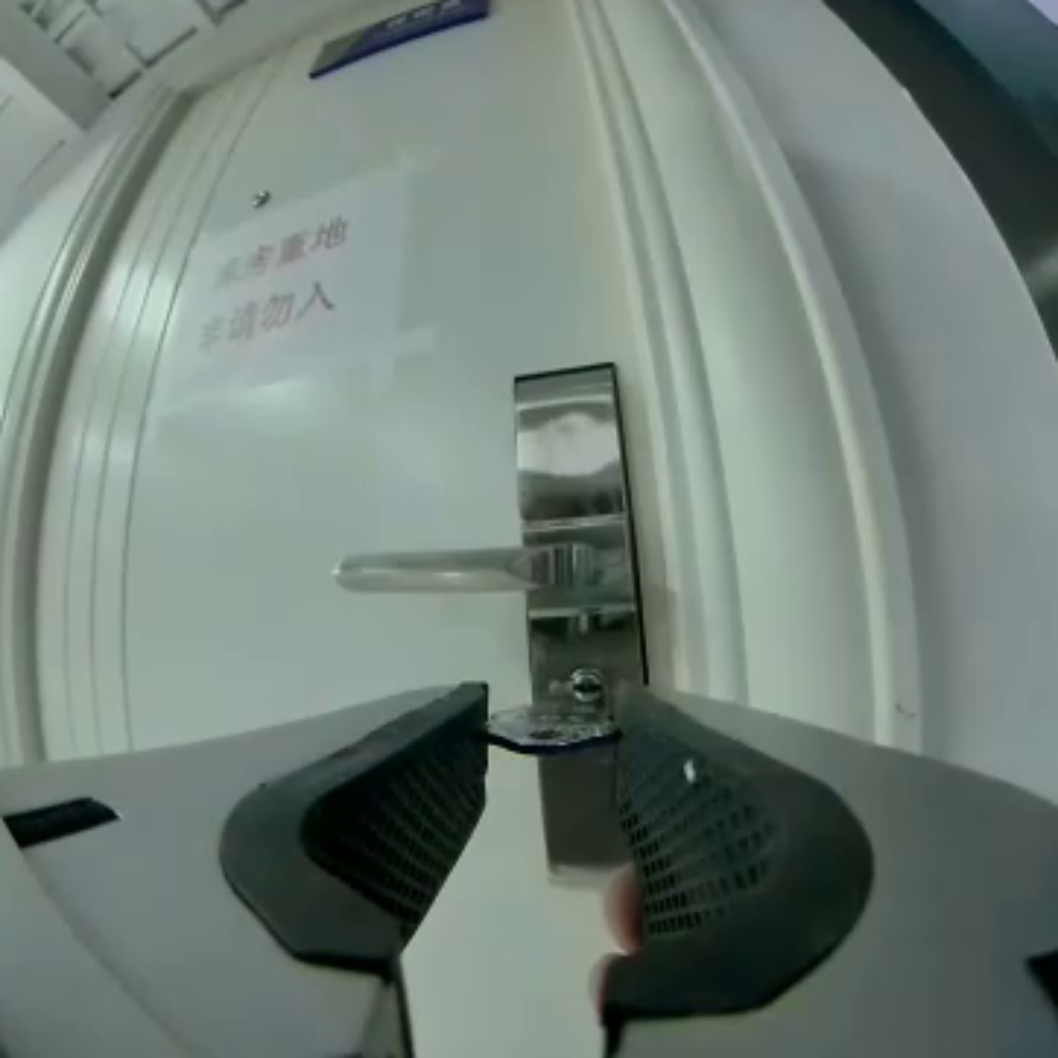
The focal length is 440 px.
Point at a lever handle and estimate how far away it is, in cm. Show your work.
Pixel: (562, 565)
Opposite edges: (337, 580), (600, 563)
Span in the image = √((600 - 337)² + (580 - 563)²) = 264 px
True span ≈ 14.4 cm
Distance from the camera = focal length × true span / span in the image = 440 × 14.4 / 264 = 24.0 cm
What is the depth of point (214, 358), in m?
0.380
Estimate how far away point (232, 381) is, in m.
0.366
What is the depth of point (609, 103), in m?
0.308
